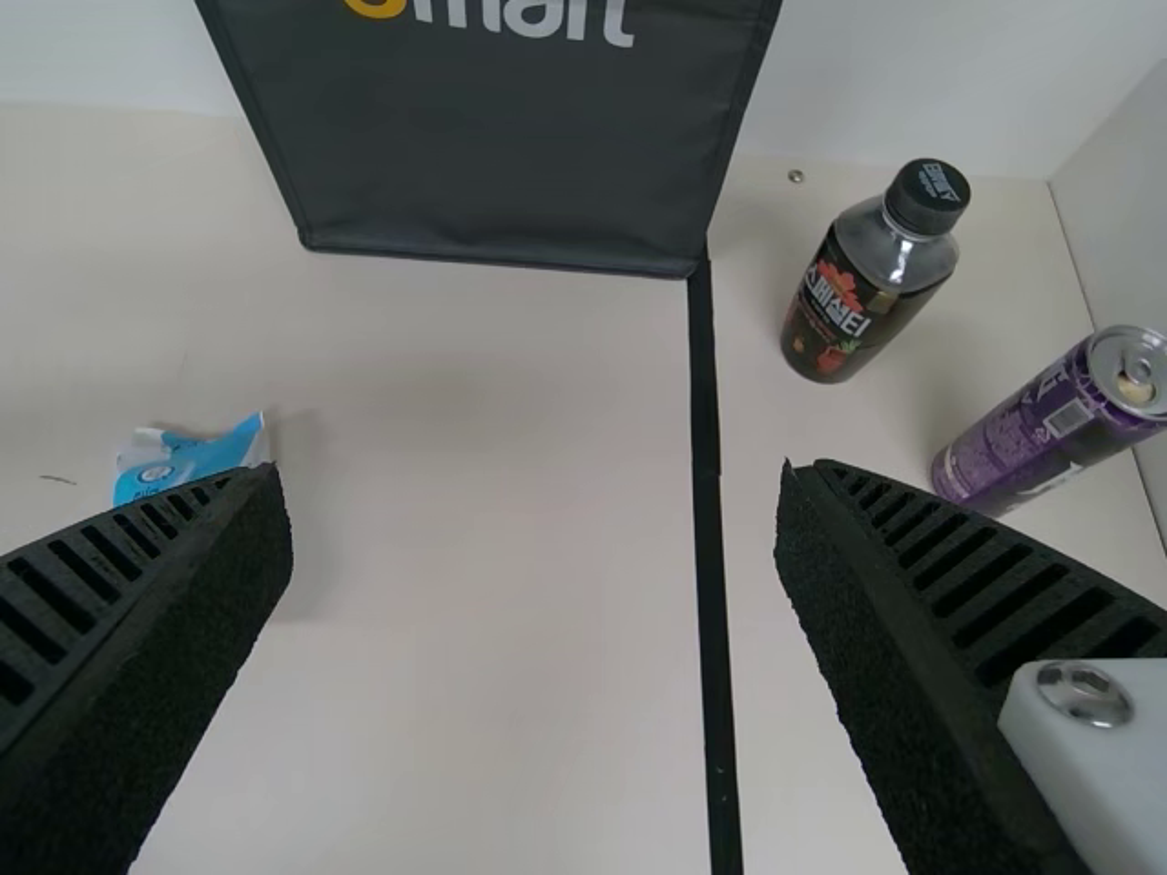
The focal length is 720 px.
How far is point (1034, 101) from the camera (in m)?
0.553
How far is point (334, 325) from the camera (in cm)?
50.2
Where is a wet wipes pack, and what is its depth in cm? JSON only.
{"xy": [159, 460], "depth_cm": 40.0}
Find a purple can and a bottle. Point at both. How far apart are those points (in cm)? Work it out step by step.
Purple can: at (1096, 401), depth ~ 35.0 cm
Bottle: at (885, 256), depth ~ 40.3 cm
Difference across the image ~ 11.9 cm
Depth difference = 40.3 - 35.0 = 5.3 cm
Total distance = sqrt(difference across the image**2 + depth difference**2) = sqrt(11.9**2 + 5.3**2) = 13.0 cm
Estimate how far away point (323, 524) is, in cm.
44.1
